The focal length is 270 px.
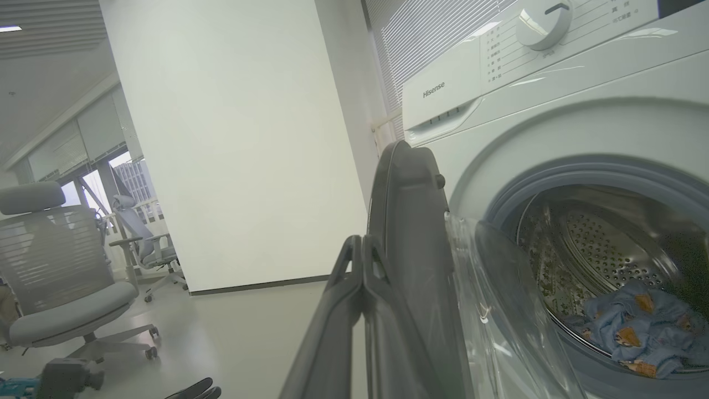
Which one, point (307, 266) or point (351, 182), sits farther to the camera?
point (307, 266)

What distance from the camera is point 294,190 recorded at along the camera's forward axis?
201.9 centimetres

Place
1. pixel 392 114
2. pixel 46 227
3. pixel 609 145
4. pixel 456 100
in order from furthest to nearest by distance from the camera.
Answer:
pixel 392 114, pixel 46 227, pixel 456 100, pixel 609 145

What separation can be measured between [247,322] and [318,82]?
164.1cm

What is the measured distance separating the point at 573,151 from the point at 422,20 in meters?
1.84

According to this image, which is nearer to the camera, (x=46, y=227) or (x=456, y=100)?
(x=456, y=100)

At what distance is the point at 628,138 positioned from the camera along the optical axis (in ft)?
0.88

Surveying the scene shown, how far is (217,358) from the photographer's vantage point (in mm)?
1380

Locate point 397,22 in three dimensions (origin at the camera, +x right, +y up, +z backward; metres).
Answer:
(0.316, 1.400, -1.901)

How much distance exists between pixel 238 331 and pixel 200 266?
4.106 ft

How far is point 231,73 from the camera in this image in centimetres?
201.8

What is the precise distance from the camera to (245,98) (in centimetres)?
201.8

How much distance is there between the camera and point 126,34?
2337 mm

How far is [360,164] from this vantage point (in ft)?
6.01

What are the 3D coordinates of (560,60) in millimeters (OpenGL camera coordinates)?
(235, 181, -298)

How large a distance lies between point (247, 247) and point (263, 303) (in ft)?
1.72

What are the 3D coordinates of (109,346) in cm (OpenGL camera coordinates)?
(-153.3, -79.1, -165.7)

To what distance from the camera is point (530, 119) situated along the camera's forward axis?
13.70 inches

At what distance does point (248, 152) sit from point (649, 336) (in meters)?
2.25

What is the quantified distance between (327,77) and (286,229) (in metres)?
1.11

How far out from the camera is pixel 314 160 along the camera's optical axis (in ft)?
6.25

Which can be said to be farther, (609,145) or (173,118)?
(173,118)

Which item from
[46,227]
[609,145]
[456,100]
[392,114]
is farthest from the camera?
[392,114]
